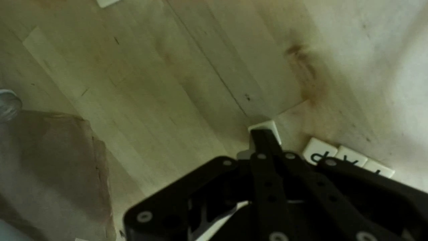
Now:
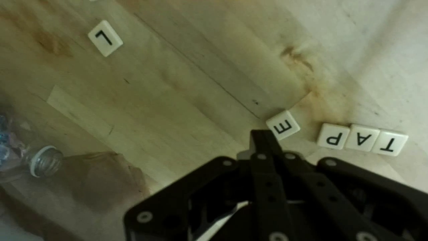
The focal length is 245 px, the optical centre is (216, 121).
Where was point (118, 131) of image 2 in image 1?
[92, 95]
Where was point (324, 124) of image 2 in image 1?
[312, 139]
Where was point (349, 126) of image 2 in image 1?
[338, 147]
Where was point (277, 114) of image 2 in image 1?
[267, 116]
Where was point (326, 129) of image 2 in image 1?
[313, 144]
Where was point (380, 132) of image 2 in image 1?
[368, 160]
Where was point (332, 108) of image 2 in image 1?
[325, 123]
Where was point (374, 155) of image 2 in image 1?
hidden
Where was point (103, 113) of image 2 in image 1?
[81, 70]
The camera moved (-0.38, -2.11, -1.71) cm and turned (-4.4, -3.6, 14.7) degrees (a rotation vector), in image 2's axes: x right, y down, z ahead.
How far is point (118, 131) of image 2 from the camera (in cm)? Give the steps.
Same point in image 1: (92, 95)
Lens distortion: small
Without the rotation = (92, 95) rotated by (4.4, 3.6, -14.7) degrees = (105, 107)
Parallax in y = 107 - 131 = -24 px
Pixels from centre = 107 - 121 = -14 px
Depth = (focal length · move down - pixels from centre · move ahead) / parallax = (245 · (-2.11) - (-14) · (-1.71)) / (-24) = (-516.95 - 23.94) / (-24) = -540.89 / (-24) = 22.5 cm
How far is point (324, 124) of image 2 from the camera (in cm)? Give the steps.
Same point in image 1: (312, 139)
Lens distortion: small
Without the rotation = (312, 139) rotated by (4.4, 3.6, -14.7) degrees = (329, 93)
Parallax in y = 93 - 124 = -31 px
Pixels from centre = 93 - 121 = -28 px
Depth = (focal length · move down - pixels from centre · move ahead) / parallax = (245 · (-2.11) - (-28) · (-1.71)) / (-31) = (-516.95 - 47.88) / (-31) = -564.83 / (-31) = 18.2 cm
